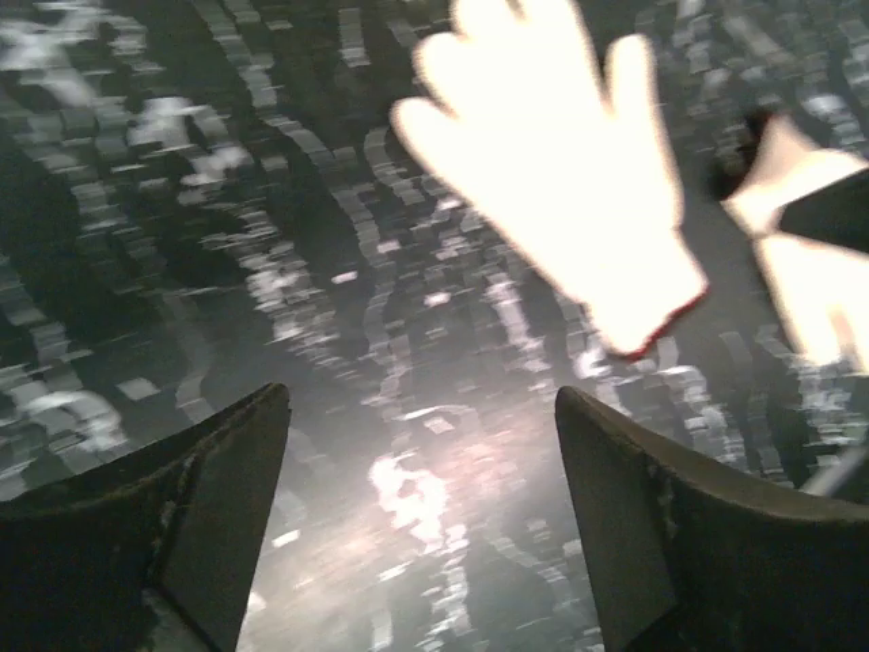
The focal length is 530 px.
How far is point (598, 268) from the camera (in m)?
0.30
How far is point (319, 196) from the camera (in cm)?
25.0
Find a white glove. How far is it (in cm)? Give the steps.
Location: (562, 156)
Edges: (454, 25), (693, 258)
Apparent size = sqrt((693 - 454)**2 + (258 - 25)**2) = 334 px
Physical size ~ 19.7 cm
Depth = focal length * physical size / apparent size = 530 * 19.7 / 334 = 31.3 cm
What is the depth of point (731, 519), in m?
0.06
